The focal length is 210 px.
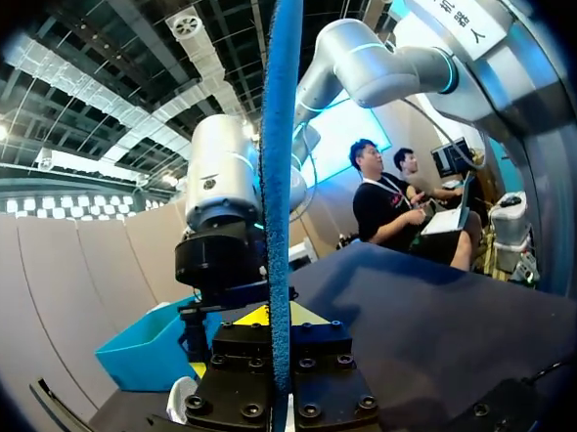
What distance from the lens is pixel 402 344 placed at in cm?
24.0

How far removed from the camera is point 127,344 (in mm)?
423

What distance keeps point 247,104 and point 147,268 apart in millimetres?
6363

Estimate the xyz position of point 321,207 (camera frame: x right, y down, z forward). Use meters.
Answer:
(0.340, -0.087, 2.132)

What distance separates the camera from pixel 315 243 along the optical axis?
223.9cm

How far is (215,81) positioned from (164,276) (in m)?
4.847

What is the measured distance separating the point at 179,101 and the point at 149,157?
9.575ft

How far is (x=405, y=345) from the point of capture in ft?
0.766

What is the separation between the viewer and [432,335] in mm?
217

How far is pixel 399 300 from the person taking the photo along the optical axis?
0.358 m

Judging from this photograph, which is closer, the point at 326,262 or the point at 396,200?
the point at 326,262

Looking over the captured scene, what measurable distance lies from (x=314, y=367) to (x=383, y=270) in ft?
1.818

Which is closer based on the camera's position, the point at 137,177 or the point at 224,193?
the point at 224,193

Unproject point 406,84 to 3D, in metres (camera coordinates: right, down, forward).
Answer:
(0.209, -0.235, 0.268)

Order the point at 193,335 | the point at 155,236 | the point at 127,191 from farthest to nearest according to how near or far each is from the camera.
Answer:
the point at 127,191
the point at 155,236
the point at 193,335

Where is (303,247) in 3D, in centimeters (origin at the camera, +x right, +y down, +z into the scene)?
(13.3, 27.7, 178.9)

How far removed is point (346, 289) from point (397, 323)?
242mm

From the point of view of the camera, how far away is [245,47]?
413.6 centimetres

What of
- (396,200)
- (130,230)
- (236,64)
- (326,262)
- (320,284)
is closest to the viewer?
(320,284)

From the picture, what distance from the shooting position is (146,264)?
6.534ft

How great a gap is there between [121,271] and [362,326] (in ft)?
7.678

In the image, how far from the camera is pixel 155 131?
189.23 inches
